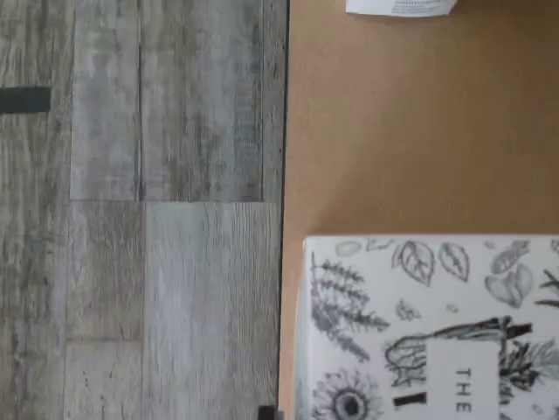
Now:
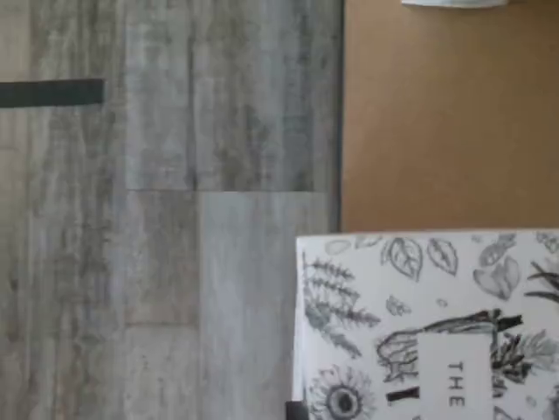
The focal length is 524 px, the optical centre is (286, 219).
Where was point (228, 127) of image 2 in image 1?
[177, 136]
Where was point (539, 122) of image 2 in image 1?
[481, 129]
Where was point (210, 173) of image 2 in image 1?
[159, 183]
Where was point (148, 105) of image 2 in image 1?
[95, 113]
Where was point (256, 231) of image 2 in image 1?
[204, 242]
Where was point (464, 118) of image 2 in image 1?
[406, 126]
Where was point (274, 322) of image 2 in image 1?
[222, 337]
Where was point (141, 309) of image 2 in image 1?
[83, 323]
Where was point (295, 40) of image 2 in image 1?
[246, 50]
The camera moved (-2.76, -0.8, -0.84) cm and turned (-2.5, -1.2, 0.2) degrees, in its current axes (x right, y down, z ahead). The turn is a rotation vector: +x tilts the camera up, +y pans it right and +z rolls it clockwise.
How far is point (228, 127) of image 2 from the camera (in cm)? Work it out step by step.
Same point in image 1: (177, 136)
Lens distortion: small
Without the rotation = (177, 136) rotated by (2.5, 1.2, -0.2) degrees = (187, 113)
Parallax in x = 187 − 228 = -41 px
Pixels from centre = 187 − 286 = -99 px
Depth = (focal length × move right − pixels from centre × move ahead) / parallax = (524 × (-2.76) − (-99) × (-0.84)) / (-41) = (-1446.24 − 83.16) / (-41) = -1529.4 / (-41) = 37.3 cm
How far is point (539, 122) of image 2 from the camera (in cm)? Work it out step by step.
Same point in image 1: (481, 129)
Lens distortion: small
Without the rotation = (481, 129) rotated by (2.5, 1.2, -0.2) degrees = (495, 104)
Parallax in x = 495 − 539 = -44 px
Pixels from centre = 495 − 286 = 209 px
Depth = (focal length × move right − pixels from centre × move ahead) / parallax = (524 × (-2.76) − 209 × (-0.84)) / (-44) = (-1446.24 − (-175.56)) / (-44) = -1270.68 / (-44) = 28.9 cm
